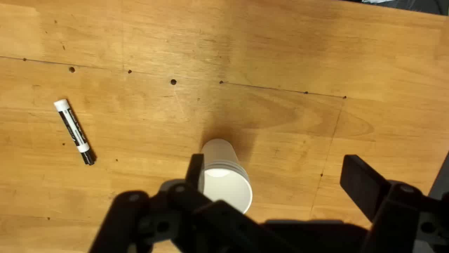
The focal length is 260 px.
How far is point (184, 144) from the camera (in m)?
0.458
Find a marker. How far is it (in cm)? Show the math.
Location: (61, 104)
Edge pixels: (59, 100), (93, 164)
Span in pixels = √((93 - 59)² + (164 - 100)²) = 72 px
Physical span ≈ 11.9 cm
Depth = focal length × physical span / span in pixels = 260 × 11.9 / 72 = 43.0 cm
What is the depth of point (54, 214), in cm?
49.9
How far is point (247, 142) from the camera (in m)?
0.461
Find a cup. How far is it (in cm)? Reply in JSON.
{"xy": [226, 178], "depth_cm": 33.8}
